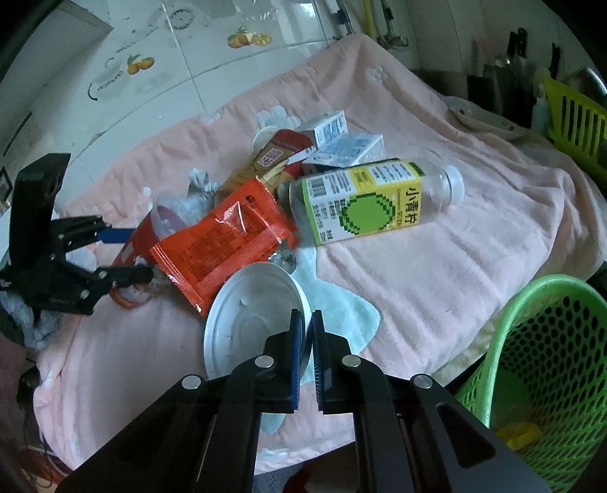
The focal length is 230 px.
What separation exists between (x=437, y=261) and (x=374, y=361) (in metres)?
0.098

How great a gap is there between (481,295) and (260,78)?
0.558m

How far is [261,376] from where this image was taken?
70 millimetres

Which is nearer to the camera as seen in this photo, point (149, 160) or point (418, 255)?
point (418, 255)

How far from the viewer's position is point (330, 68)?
1.284ft

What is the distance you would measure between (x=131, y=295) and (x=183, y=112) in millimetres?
414

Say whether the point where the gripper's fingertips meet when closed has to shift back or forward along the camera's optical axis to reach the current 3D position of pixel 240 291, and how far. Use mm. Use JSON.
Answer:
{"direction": "forward", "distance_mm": 30}

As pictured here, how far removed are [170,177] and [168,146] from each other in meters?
0.070

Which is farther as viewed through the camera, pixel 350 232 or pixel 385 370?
pixel 350 232

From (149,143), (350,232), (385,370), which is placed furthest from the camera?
(149,143)

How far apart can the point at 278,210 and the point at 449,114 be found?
17.84 inches

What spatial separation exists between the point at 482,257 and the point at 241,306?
0.199 m

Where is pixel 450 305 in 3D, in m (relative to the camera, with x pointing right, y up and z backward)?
(0.107, -0.035, -0.142)

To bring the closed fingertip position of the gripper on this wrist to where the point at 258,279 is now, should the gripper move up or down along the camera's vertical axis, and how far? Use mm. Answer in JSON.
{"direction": "up", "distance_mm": 22}

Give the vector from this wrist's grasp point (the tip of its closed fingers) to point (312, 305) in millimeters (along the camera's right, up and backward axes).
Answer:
(6, 0, -48)

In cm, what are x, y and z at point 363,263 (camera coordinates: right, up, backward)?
(5.0, -0.5, -19.1)

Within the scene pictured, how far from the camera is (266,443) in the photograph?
0.382ft

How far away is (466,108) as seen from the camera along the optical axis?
1.205ft

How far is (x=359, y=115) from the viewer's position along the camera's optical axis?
15.82 inches

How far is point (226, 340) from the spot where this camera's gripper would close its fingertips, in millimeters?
65

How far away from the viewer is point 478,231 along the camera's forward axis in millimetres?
175

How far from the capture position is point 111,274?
14.6 centimetres

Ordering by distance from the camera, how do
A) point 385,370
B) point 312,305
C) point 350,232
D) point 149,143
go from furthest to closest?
point 149,143 → point 350,232 → point 312,305 → point 385,370

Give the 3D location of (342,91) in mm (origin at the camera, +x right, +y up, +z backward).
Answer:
(84, 358, -404)

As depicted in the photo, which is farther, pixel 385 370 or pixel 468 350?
pixel 468 350

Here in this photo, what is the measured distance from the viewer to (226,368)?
14.2cm

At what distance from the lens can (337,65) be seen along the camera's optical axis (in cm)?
38.4
